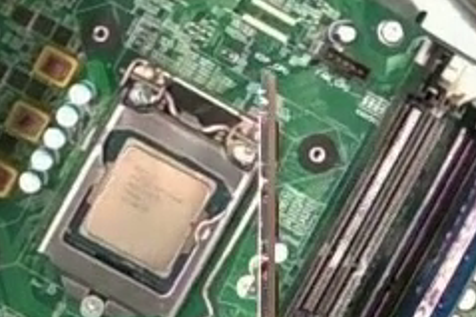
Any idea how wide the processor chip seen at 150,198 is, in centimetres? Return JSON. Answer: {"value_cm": 3.1}
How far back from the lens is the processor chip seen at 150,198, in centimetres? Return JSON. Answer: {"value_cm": 23.3}
